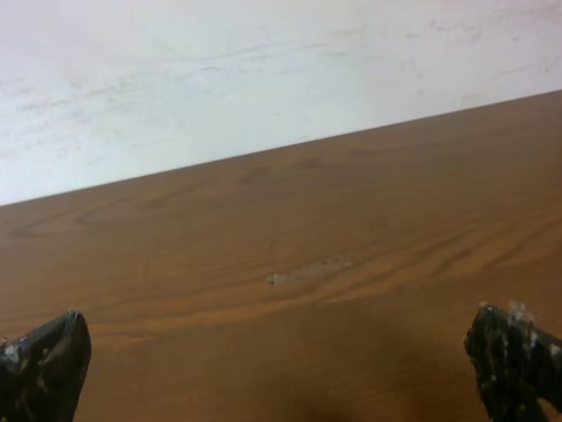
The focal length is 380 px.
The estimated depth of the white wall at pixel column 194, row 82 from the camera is 55 cm.
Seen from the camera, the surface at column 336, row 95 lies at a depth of 59 cm.
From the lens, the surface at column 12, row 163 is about 58 cm away.
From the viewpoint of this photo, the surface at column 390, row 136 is 56 cm away.
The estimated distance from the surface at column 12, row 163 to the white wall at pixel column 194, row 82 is 32 cm.
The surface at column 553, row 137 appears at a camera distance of 48 cm.
